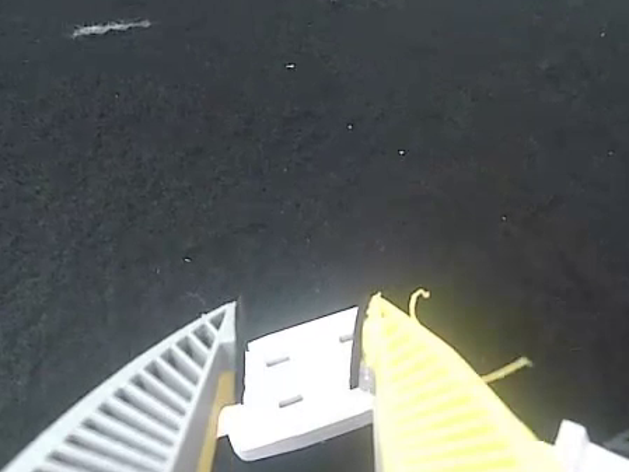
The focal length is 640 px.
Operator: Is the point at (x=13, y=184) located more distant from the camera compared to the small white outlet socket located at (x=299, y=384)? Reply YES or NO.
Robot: YES
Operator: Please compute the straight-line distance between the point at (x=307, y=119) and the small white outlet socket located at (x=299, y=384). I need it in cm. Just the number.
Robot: 11.6
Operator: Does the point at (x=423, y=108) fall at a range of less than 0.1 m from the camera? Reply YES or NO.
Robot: NO
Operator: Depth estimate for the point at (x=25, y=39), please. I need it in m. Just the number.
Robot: 0.265
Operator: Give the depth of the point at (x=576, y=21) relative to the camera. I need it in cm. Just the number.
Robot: 29.0
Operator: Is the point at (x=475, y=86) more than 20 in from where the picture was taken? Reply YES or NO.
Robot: NO
